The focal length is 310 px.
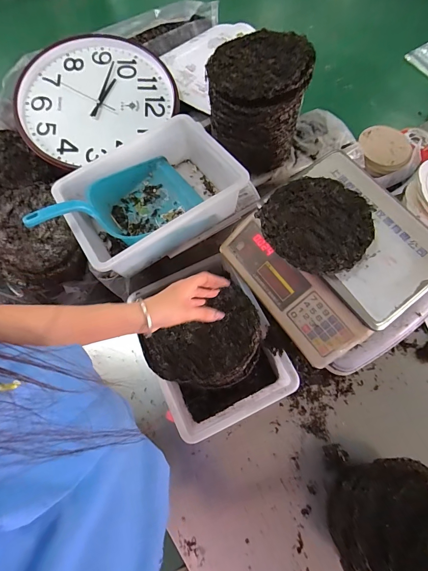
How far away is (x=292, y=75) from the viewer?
58.7 centimetres

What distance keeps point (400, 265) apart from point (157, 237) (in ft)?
1.501

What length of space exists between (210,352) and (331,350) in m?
0.227

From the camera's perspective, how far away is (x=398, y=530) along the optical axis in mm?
460

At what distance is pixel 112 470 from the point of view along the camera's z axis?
0.270 m

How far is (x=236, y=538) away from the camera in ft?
2.245

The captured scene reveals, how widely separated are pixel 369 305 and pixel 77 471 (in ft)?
1.634

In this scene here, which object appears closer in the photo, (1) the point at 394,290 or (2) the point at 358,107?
(1) the point at 394,290

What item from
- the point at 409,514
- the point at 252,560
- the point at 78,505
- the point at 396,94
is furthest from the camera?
the point at 396,94

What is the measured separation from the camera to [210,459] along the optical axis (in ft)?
2.399

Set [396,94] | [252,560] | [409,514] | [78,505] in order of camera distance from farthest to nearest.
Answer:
[396,94], [252,560], [409,514], [78,505]

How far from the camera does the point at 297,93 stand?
1.974ft

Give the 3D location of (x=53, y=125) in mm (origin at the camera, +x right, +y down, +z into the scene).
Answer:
(-420, -418, 815)

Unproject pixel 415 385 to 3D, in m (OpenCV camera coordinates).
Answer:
(0.498, 0.246, 0.772)

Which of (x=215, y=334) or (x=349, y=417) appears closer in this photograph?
(x=215, y=334)

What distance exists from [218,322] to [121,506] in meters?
0.366

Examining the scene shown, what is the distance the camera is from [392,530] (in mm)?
464

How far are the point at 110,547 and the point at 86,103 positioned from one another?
94.0 centimetres

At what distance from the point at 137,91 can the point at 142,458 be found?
0.896 metres

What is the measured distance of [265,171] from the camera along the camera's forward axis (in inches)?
30.59

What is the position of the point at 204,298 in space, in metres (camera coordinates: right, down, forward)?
(-0.016, 0.024, 0.557)

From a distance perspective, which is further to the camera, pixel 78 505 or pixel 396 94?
pixel 396 94

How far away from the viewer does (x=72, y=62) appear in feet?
2.827
